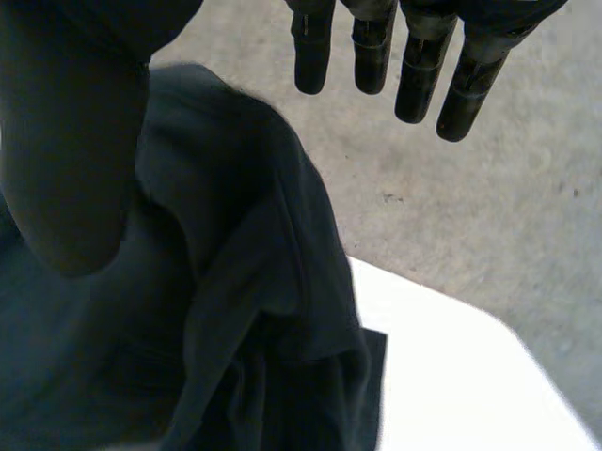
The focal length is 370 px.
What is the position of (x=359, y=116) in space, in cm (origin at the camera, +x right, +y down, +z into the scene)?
(8.7, -14.8, 52.0)

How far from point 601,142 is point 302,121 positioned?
39.9cm

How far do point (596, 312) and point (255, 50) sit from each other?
0.630m

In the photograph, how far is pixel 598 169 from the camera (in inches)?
19.44

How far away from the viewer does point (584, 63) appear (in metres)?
0.462

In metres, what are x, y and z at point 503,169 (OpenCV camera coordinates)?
(0.286, -0.073, 0.511)

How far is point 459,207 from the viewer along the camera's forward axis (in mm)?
535

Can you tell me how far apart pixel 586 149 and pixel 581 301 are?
22.5 cm

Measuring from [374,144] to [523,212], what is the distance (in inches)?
9.17

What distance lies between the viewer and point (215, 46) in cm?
52.1

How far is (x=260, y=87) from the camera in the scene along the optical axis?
0.528m

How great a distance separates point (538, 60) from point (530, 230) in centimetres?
22.9

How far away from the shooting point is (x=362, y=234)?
566 mm

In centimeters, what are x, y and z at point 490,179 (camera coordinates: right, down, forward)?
(27.1, -6.0, 51.8)

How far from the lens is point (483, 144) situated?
506mm

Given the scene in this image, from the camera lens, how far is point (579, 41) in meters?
0.457

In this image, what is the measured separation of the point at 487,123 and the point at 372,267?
257 mm

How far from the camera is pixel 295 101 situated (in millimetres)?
526

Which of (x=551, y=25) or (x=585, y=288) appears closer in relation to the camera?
(x=551, y=25)
